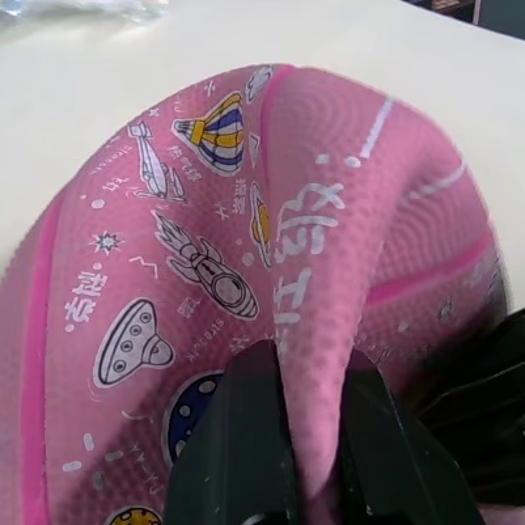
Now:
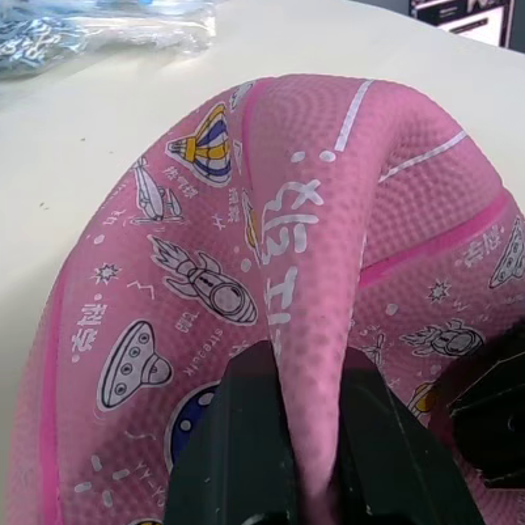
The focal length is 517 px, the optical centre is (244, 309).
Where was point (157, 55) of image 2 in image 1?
[105, 23]
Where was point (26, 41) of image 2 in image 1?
out of view
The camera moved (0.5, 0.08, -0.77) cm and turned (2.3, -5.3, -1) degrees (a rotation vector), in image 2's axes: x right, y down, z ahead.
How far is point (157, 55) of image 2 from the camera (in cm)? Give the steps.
In image 1: (105, 23)
Lens distortion: too large to triangulate
Depth ~ 45.4 cm
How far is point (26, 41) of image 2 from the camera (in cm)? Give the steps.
In image 1: out of view, so can't triangulate
Depth ~ 42.1 cm
